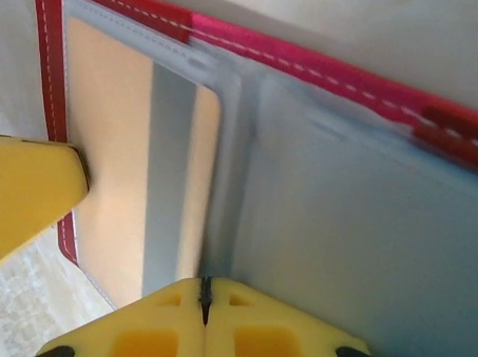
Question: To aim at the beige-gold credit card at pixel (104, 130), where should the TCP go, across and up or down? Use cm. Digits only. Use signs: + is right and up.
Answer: (-2.8, 2.7)

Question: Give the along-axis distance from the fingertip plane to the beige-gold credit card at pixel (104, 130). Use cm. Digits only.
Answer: 3.5

